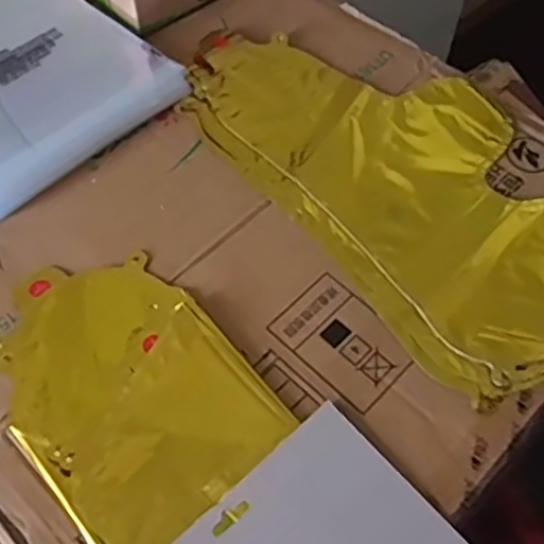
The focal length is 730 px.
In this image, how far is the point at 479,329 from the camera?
53.1 cm

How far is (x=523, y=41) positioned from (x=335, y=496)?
198.0 centimetres

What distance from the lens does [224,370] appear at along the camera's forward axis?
1.630 ft

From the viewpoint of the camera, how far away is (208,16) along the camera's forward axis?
0.700 metres

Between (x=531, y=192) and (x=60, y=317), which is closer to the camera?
(x=60, y=317)

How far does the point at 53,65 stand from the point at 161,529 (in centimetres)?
41.5

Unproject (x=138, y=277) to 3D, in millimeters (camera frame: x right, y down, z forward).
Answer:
(-98, 4, 535)

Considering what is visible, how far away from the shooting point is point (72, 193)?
587mm

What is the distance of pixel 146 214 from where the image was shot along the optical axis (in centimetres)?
57.5

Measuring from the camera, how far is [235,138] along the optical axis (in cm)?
61.6

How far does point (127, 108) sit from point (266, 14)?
0.182 meters

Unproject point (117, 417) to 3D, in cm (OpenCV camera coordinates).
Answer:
(-10.1, 9.4, 47.9)

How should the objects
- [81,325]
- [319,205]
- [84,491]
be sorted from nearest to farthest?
[84,491]
[81,325]
[319,205]

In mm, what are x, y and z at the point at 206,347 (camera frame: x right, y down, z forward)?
(-45, 51, 502)

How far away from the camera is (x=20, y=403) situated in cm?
48.7

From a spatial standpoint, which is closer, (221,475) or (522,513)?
(221,475)

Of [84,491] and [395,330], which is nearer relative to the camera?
[84,491]

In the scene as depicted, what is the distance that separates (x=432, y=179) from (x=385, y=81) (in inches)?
4.87

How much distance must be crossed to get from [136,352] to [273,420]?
10.4cm

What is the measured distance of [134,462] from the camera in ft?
1.531

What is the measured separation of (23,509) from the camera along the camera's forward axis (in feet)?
1.497

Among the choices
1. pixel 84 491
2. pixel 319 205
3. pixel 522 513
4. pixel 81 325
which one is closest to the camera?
pixel 84 491

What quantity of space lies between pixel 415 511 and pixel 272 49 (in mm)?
417
